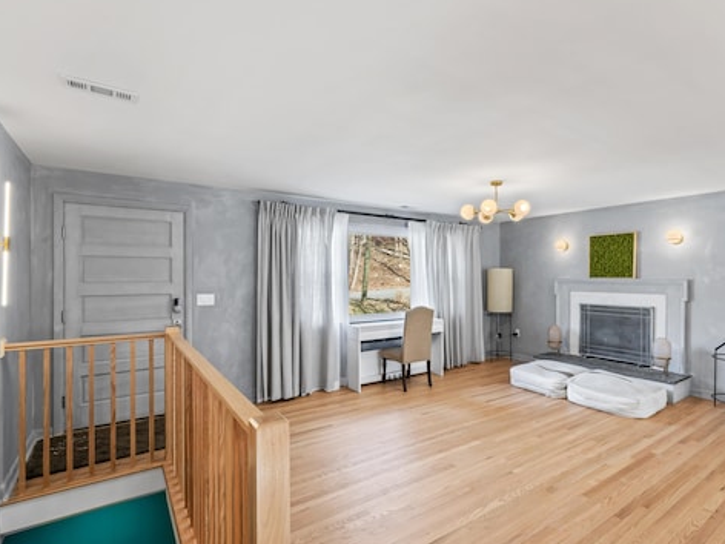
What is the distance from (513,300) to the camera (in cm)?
661

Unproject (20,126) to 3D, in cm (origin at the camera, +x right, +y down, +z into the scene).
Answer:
(-208, -89, 290)

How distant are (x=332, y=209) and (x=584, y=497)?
12.6 feet

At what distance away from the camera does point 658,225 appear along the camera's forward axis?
475cm

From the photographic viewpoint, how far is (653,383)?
425 centimetres

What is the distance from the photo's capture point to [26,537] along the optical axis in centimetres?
292

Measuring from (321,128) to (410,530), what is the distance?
94.4 inches

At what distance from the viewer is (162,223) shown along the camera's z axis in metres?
4.38

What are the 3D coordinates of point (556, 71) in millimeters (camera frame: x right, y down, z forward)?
(880, -901, 1840)

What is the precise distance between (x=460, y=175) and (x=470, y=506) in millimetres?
2631

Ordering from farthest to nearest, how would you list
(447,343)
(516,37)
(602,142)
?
(447,343) > (602,142) > (516,37)

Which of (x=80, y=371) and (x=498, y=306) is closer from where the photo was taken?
(x=80, y=371)

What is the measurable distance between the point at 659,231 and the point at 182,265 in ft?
17.6

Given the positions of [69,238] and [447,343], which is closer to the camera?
[69,238]

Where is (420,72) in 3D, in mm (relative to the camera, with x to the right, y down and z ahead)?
(272, -901, 1929)

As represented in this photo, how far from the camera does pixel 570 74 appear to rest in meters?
1.86

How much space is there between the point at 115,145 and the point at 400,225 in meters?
3.45

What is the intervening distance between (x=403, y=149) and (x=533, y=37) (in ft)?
4.97

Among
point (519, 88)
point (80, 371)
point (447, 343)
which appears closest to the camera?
point (519, 88)

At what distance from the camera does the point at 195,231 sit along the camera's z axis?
177 inches

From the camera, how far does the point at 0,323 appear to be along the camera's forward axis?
2858 millimetres

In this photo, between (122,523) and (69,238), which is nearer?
(122,523)

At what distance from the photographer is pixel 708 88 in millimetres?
1910
